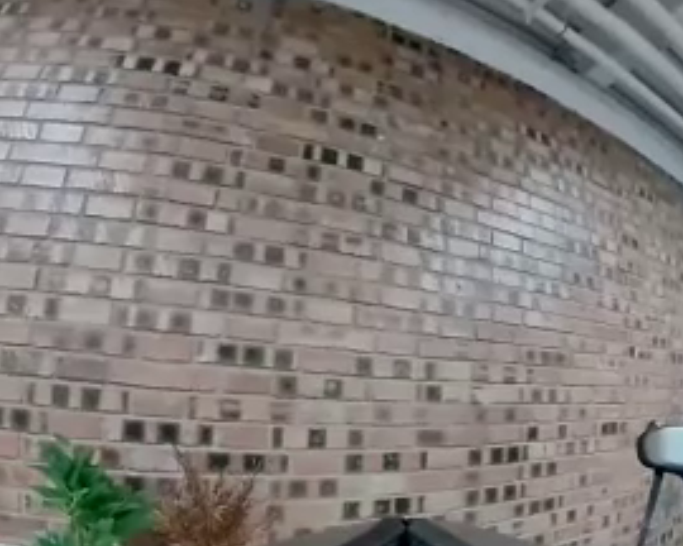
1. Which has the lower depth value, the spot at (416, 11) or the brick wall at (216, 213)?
The brick wall at (216, 213).
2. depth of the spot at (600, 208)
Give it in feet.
4 ft.
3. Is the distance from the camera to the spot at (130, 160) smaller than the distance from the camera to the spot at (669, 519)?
Yes.
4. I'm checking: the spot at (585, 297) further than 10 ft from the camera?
No.
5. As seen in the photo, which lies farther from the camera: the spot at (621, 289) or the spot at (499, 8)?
The spot at (499, 8).
